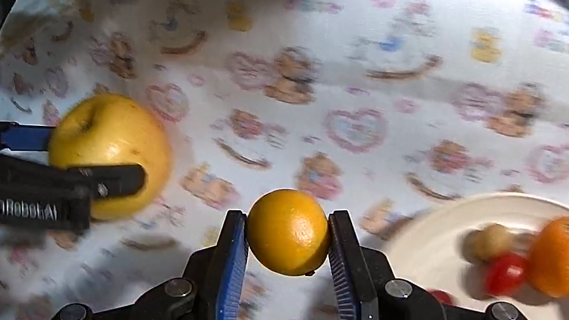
[INFO] the small orange grasp width: 0.026m
[INFO] the cherry tomato/the plate farther from lens: The plate
[INFO] the small orange depth estimate: 0.106m
